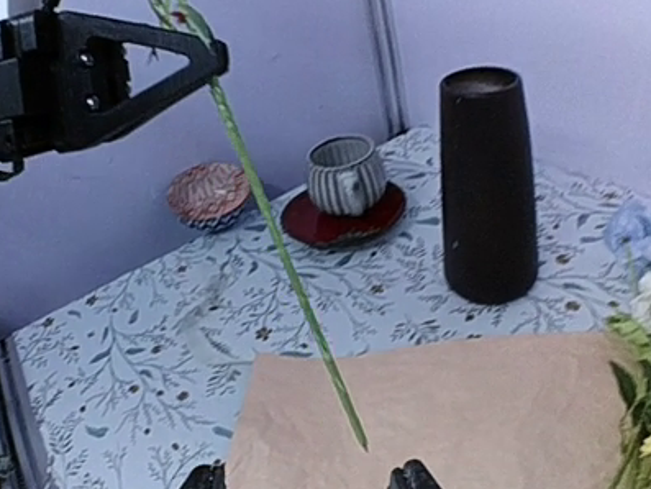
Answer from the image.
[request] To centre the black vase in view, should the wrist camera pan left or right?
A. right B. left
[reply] A
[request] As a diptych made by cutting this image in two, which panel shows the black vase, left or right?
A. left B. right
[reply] B
